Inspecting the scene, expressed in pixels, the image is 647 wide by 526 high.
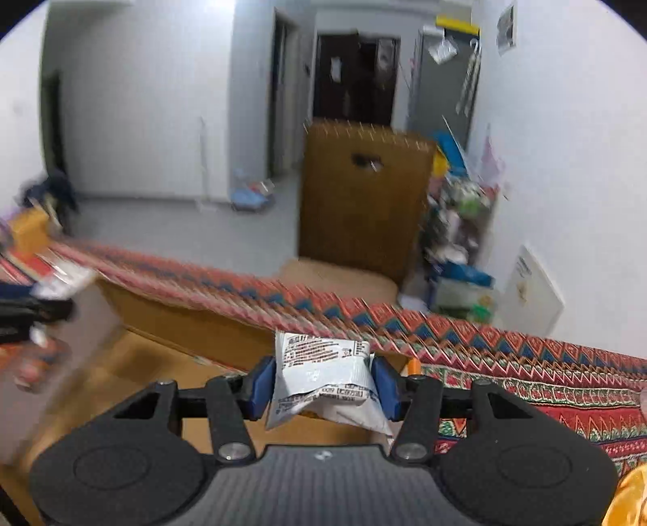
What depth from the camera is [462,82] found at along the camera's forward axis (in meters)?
1.863

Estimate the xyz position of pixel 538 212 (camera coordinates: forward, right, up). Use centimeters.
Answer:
(91.8, 82.7, 31.0)

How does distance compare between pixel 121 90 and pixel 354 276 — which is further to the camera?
pixel 121 90

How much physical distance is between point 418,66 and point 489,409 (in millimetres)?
2760

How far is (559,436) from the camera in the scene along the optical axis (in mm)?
48

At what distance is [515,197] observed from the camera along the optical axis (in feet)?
3.798

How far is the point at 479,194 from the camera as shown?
143.0 centimetres

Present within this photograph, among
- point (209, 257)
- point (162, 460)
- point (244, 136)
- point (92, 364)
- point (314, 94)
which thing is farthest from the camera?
point (314, 94)

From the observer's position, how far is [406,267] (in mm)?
907

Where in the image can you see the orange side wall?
[415, 366]

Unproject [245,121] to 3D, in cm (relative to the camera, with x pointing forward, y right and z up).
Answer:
(237.9, -73.3, 157.1)

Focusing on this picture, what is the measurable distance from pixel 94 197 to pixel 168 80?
6.426 feet

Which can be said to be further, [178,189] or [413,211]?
[178,189]

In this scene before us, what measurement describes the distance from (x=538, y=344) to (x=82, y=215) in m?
3.830

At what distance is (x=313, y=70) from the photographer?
10.924 feet

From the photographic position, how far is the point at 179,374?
24.9 centimetres

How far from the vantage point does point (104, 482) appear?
36 mm

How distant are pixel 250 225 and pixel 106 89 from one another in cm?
244.3
